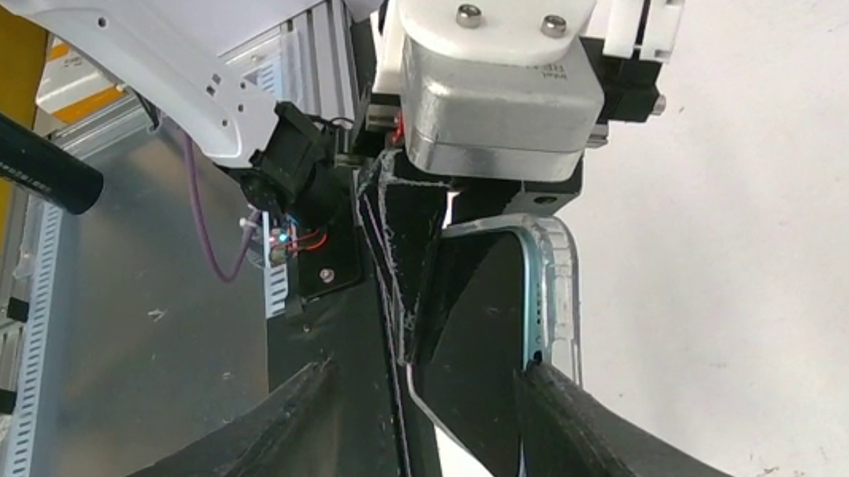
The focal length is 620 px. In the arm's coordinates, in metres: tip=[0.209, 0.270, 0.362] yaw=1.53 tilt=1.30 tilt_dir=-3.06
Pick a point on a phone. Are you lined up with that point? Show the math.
Phone: pixel (503, 307)
Spot straight below the gripper: (491, 410)
Error right in the picture ≈ 0.012 m
Error up in the picture ≈ 0.024 m
Picture right, in the arm's axes = (cos(yaw), sin(yaw)) = (cos(1.53), sin(1.53)) = (0.041, 0.999)
Picture up, in the arm's axes = (-sin(yaw), cos(yaw)) = (-0.999, 0.041)
Move = error right × picture right + error up × picture up = 0.012 × (0.041, 0.999) + 0.024 × (-0.999, 0.041) = (-0.023, 0.013) m
Goal = tip + move = (0.209, 0.270) + (-0.023, 0.013) = (0.186, 0.283) m
Length of the move = √((-0.023)² + 0.013²) = 0.026 m
Lined up (within 0.02 m)? 0.026 ≥ 0.02, so no
